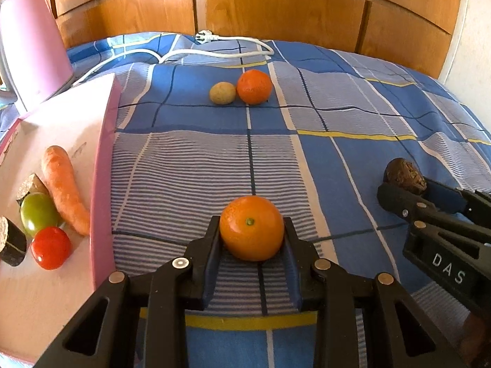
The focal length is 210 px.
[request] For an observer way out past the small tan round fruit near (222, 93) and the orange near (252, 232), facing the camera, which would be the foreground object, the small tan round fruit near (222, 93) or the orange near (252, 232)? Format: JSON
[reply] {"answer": "the small tan round fruit"}
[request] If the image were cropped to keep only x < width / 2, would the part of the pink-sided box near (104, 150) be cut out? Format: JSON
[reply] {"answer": "no"}
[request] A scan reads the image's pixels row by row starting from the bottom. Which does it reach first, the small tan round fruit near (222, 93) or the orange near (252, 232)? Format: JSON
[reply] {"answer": "the orange"}
